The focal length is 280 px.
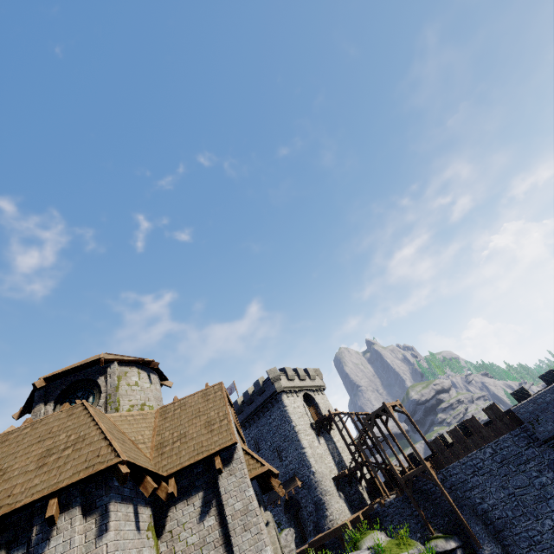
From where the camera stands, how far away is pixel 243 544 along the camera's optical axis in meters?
8.12

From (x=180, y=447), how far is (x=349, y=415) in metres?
28.4

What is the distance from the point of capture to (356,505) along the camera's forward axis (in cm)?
2955

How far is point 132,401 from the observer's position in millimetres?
12484

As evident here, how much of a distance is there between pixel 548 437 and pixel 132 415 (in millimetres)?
29223

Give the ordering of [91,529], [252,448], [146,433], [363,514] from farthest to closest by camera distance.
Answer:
[252,448], [363,514], [146,433], [91,529]

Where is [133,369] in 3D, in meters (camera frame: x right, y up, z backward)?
(-7.06, -4.54, -13.66)

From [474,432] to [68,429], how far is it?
99.2 ft

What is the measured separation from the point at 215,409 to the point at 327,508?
83.4 ft

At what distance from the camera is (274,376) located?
119 feet

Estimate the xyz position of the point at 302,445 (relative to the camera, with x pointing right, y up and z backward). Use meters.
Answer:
(2.93, -19.33, -31.80)

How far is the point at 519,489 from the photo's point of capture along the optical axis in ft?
71.9

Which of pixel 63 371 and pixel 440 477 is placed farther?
pixel 440 477

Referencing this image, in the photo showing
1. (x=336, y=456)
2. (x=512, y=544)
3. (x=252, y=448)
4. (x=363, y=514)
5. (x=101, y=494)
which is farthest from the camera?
(x=252, y=448)

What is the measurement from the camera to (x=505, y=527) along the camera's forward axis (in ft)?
72.0

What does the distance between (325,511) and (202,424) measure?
1017 inches

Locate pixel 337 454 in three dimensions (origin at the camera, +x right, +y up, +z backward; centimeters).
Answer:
(740, -2177, -3406)

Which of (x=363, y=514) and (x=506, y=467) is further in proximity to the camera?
(x=363, y=514)

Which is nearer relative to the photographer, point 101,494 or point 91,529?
point 91,529

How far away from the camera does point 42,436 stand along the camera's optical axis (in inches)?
337

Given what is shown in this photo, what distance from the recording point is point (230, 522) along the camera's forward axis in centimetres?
845

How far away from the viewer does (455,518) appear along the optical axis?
2405 cm

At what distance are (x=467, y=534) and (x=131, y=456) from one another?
29790 millimetres
